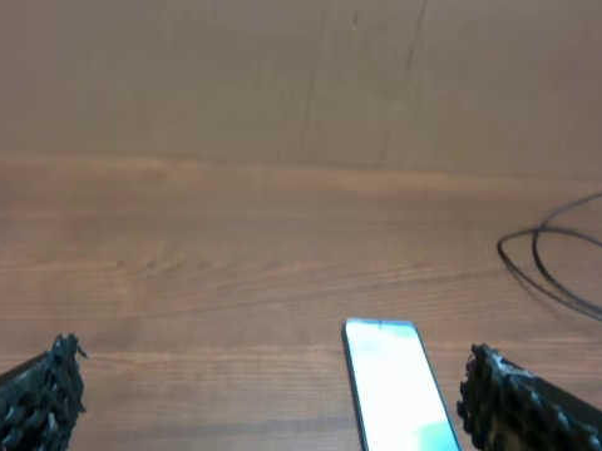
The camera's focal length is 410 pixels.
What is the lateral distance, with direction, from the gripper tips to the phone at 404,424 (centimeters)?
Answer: My estimate is 10.2 centimeters right.
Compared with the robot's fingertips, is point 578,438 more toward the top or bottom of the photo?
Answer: Point 578,438 is closer to the bottom edge than the robot's fingertips.
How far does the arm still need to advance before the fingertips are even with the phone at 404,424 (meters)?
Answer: Around 0.152 meters to go.
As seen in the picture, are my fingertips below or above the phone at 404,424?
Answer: In the picture, the fingertips are above the phone at 404,424.
